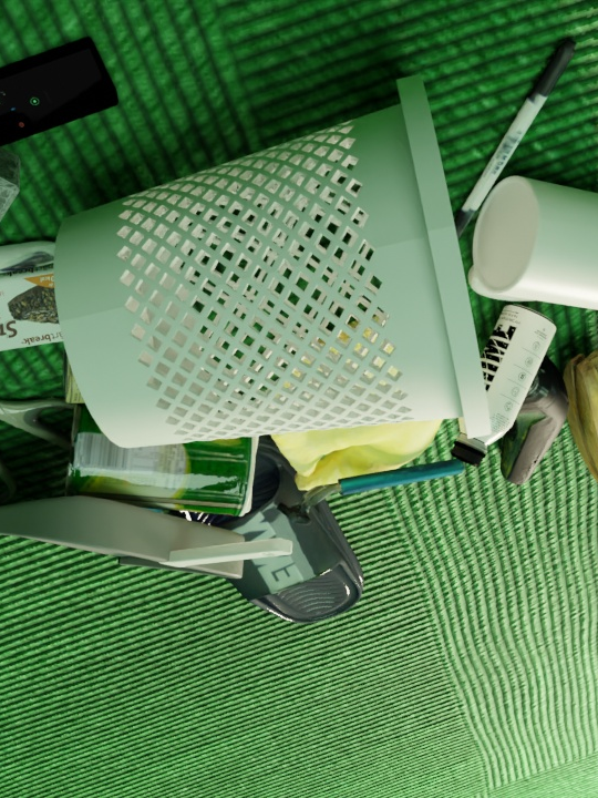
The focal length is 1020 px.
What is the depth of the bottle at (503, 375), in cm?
72.1
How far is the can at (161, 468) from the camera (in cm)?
67.8
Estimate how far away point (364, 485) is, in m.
0.736
